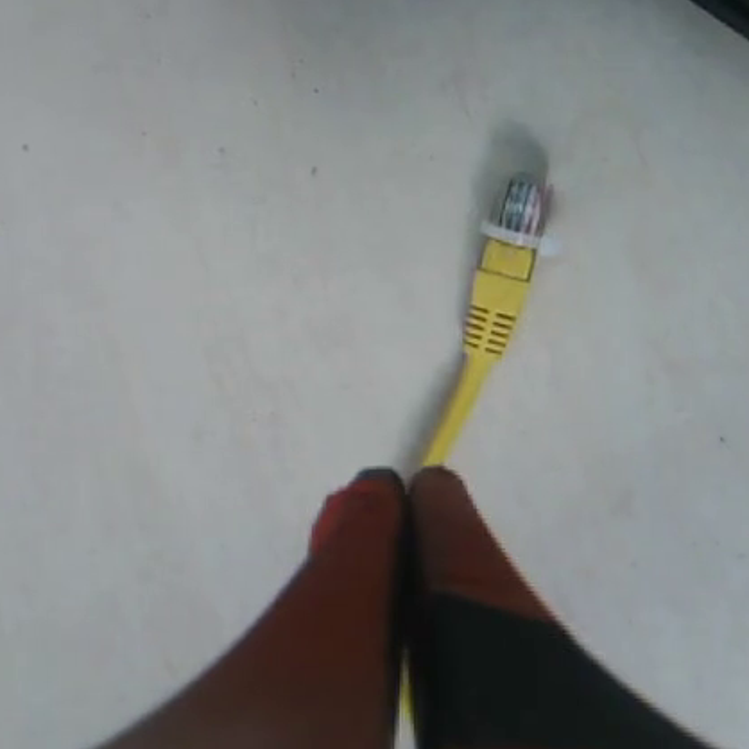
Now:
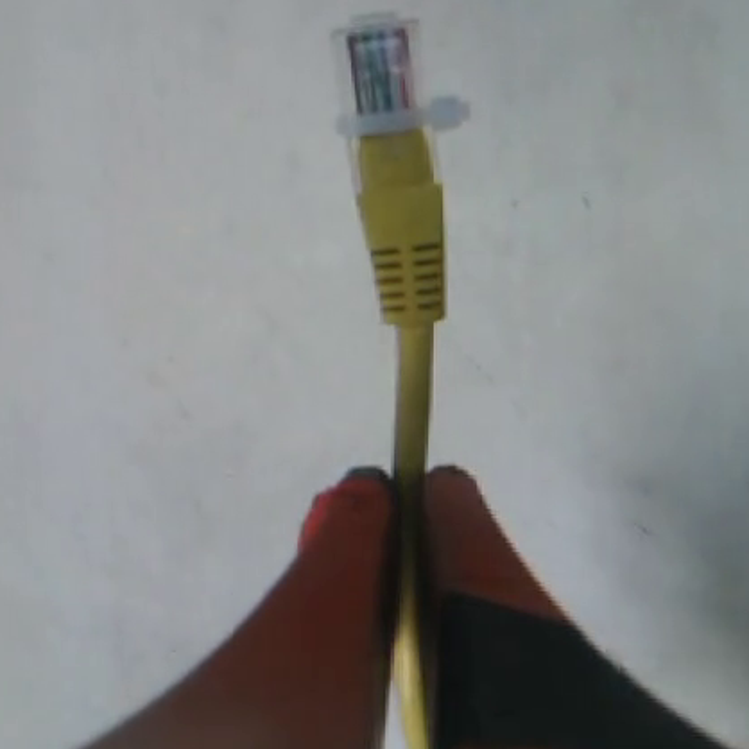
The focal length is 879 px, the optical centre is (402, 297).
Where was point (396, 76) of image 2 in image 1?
moved
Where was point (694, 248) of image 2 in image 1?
out of view
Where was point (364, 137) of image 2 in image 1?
moved
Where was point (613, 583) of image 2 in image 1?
out of view
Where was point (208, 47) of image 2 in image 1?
hidden
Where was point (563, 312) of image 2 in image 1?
out of view
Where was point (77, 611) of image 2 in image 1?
out of view
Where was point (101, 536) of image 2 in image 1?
out of view
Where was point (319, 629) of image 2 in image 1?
on the gripper
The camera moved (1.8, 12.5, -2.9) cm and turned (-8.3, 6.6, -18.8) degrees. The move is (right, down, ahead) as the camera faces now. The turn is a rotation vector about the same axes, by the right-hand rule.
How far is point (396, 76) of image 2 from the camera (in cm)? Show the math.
Same point in image 1: it moved, so can't triangulate
Estimated depth ≈ 10.9 cm
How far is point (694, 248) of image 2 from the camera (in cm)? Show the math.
Same point in image 1: out of view, so can't triangulate
Estimated depth ≈ 22.2 cm
